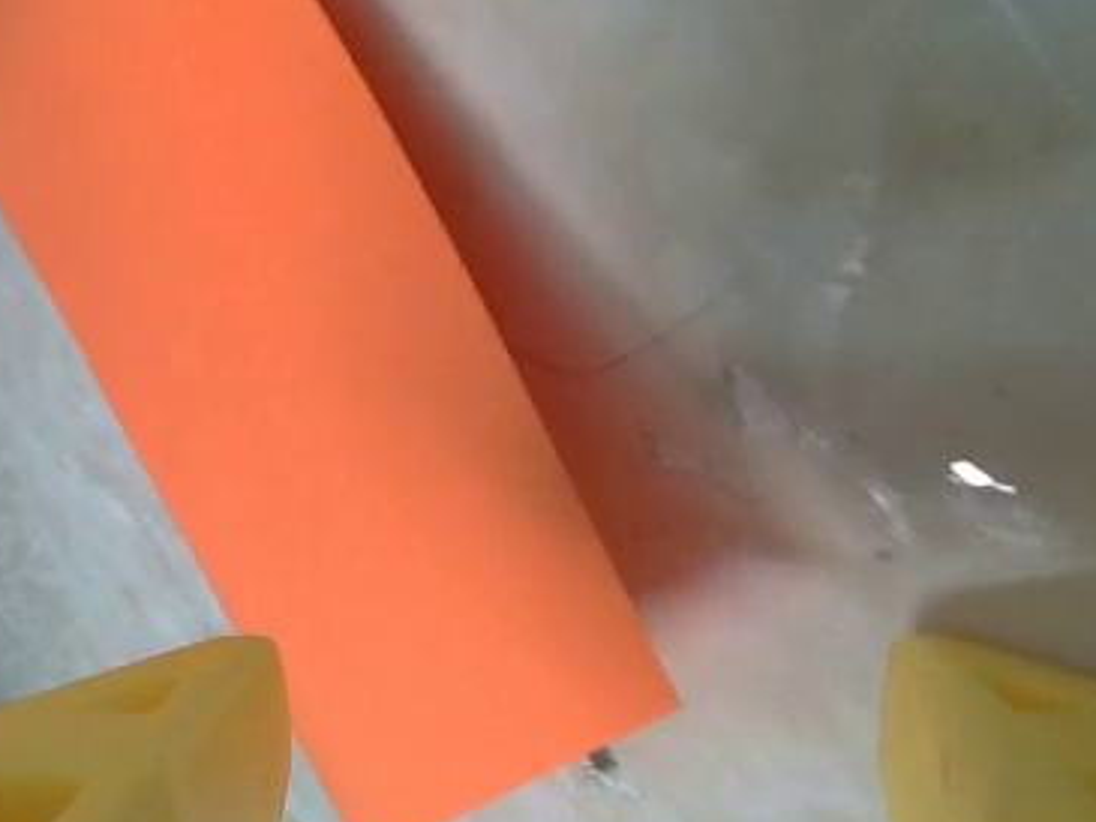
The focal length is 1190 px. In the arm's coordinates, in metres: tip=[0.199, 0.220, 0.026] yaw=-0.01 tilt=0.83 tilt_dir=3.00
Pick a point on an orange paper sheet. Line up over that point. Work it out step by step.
Orange paper sheet: at (163, 112)
Where the gripper would land: (726, 601)
Offset right in the picture ≈ -0.091 m
Offset up in the picture ≈ 0.029 m
Picture right, in the arm's axes = (cos(yaw), sin(yaw)) = (cos(-0.01), sin(-0.01)) = (1.000, -0.010)
Picture up, in the arm's axes = (-sin(yaw), cos(yaw)) = (0.010, 1.000)
Move = offset right × picture right + offset up × picture up = -0.091 × (1.000, -0.010) + 0.029 × (0.010, 1.000) = (-0.091, 0.030) m
Goal = tip + move = (0.199, 0.220) + (-0.091, 0.030) = (0.108, 0.250) m
Distance to move = √((-0.091)² + 0.030²) = 0.096 m
Lined up already (within 0.02 m)? 0.096 ≥ 0.02, so no
